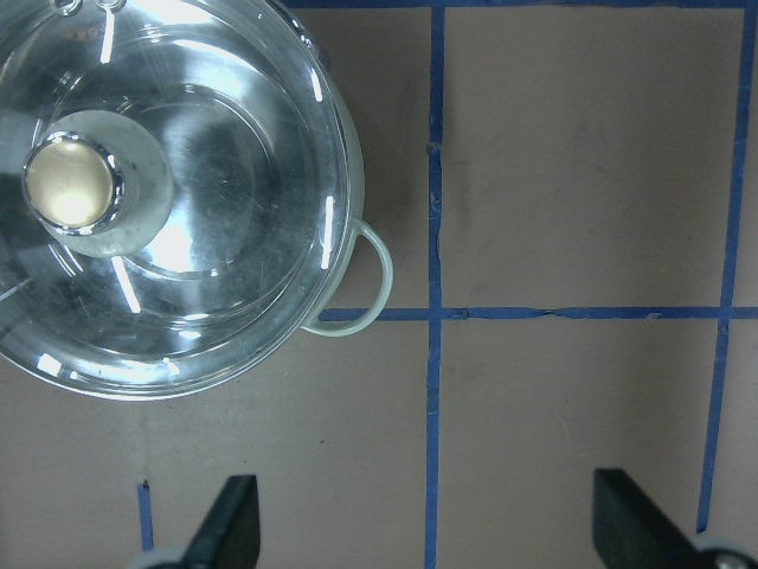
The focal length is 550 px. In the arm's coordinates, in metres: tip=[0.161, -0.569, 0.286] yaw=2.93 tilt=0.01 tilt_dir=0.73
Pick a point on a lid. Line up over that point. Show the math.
Lid: at (226, 249)
Going straight down, the gripper lands at: (399, 321)
Gap right in the picture: about -0.121 m
Gap up in the picture: about 0.063 m
Picture right, in the arm's axes = (cos(yaw), sin(yaw)) = (cos(2.93), sin(2.93)) = (-0.978, 0.210)
Picture up, in the arm's axes = (-sin(yaw), cos(yaw)) = (-0.210, -0.978)
Move = gap right * picture right + gap up * picture up = -0.121 * (-0.978, 0.210) + 0.063 * (-0.210, -0.978) = (0.105, -0.087) m
Goal = tip + move = (0.161, -0.569) + (0.105, -0.087) = (0.266, -0.656) m
Distance to move = sqrt(0.105^2 + (-0.087)^2) = 0.136 m
Lined up before the move (within 0.02 m)? 0.136 >= 0.02, so no
